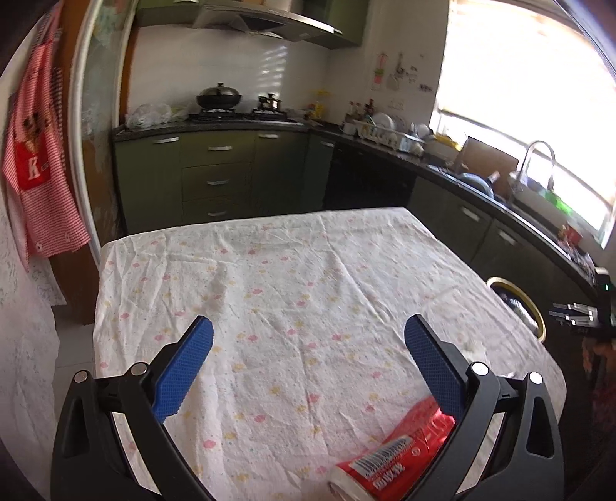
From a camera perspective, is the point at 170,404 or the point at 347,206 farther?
the point at 347,206

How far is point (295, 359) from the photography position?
0.704ft

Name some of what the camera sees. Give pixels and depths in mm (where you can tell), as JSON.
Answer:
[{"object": "floral tablecloth", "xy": [308, 289], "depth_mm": 299}, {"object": "red can", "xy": [392, 455]}]

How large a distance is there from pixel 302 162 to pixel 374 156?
25.29 inches

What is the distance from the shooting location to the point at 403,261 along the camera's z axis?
39.3 centimetres

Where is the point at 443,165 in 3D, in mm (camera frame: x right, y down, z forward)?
(861, -555, 1225)

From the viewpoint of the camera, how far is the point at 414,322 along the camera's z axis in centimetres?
9.7

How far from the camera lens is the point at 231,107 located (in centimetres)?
133.7

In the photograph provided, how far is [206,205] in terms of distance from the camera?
142.6cm

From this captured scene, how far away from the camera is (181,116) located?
4.221ft

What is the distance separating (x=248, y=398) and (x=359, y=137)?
1.716 m

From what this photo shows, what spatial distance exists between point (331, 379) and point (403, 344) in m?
0.100

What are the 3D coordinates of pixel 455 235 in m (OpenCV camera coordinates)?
(0.644, -0.079, 0.872)

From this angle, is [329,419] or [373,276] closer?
[329,419]

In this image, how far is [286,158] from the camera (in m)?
1.546

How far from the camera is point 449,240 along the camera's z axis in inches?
35.60

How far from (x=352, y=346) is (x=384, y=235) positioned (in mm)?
280
